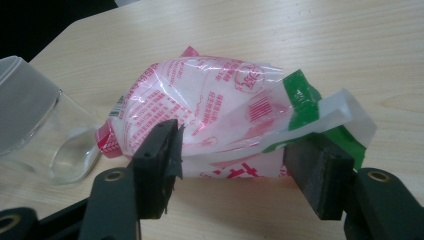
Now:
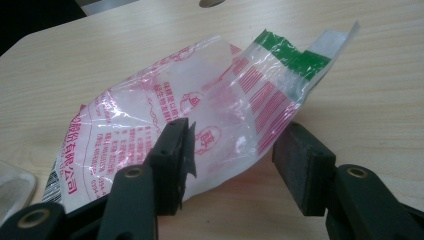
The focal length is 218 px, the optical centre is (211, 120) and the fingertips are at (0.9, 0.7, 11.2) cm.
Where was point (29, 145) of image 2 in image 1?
[95, 106]
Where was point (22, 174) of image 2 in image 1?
[96, 125]
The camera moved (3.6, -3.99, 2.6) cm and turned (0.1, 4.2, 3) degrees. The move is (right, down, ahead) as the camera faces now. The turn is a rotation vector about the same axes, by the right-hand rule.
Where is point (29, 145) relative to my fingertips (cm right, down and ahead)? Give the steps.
In image 1: (95, 106)
Lens distortion: small
With the camera's turn undone = (95, 106) rotated by (-0.1, -4.2, -3) degrees = (73, 113)
Shift in x = 73 - 29 = 44 px
Pixels from centre = 73 - 211 = -138 px
Depth = (focal length * move right - pixels from centre * move ahead) / shift = (218 * 3.6 - (-138) * 2.6) / 44 = (784.8 - (-358.8)) / 44 = 1143.6 / 44 = 26.0 cm
Right of the camera ≈ -22.0 cm
Down from the camera ≈ 3.0 cm
From the fingertips = (right, down, depth) - fingertips = (-22.0, 3.0, 26.0) - (0.9, 0.7, 11.2) = (-22.9, 2.3, 14.8) cm
Is that point where the fingertips would close? no
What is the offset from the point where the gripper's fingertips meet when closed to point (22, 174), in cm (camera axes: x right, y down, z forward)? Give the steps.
In image 1: (96, 125)
Lens distortion: small
With the camera's turn undone = (96, 125) rotated by (-0.1, -4.2, -3) degrees = (75, 132)
Shift in x = 75 - 22 = 53 px
Pixels from centre = 75 - 211 = -136 px
Depth = (focal length * move right - pixels from centre * move ahead) / shift = (218 * 3.6 - (-136) * 2.6) / 53 = (784.8 - (-353.6)) / 53 = 1138.4 / 53 = 21.5 cm
Right of the camera ≈ -18.8 cm
Down from the camera ≈ 5.4 cm
From the fingertips = (right, down, depth) - fingertips = (-18.8, 5.4, 21.5) - (0.9, 0.7, 11.2) = (-19.7, 4.7, 10.3) cm
Is that point where the fingertips would close? no
